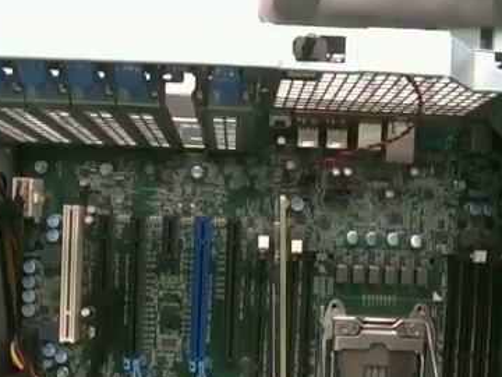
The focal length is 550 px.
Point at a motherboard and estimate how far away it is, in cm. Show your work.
Pixel: (211, 292)
Opposite edges: (31, 332), (477, 305)
Size in pixels = √((477 - 31)² + (332 - 305)²) = 447 px
True size ≈ 28.8 cm
Depth = focal length · true size / size in pixels = 550 · 28.8 / 447 = 35.4 cm
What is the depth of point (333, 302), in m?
0.356
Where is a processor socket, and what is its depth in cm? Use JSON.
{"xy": [375, 372], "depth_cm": 35.6}
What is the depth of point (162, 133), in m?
0.303
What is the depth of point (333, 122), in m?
0.331
